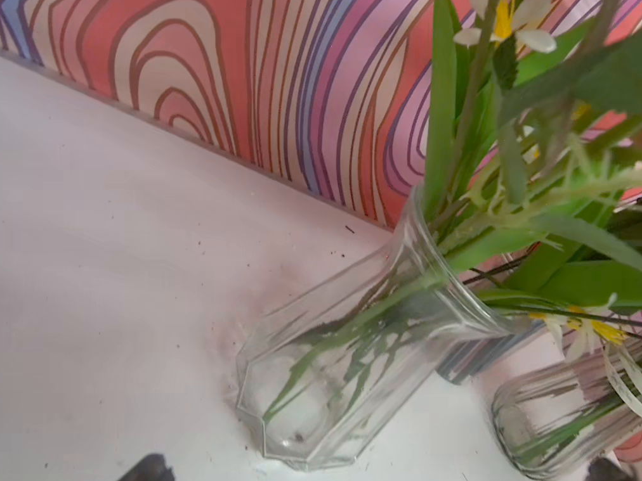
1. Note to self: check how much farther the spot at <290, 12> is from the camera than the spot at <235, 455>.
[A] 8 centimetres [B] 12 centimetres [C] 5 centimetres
B
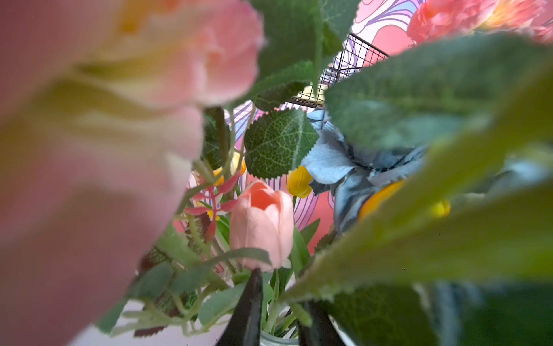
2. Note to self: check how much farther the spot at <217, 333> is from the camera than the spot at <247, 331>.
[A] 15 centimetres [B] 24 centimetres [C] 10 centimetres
B
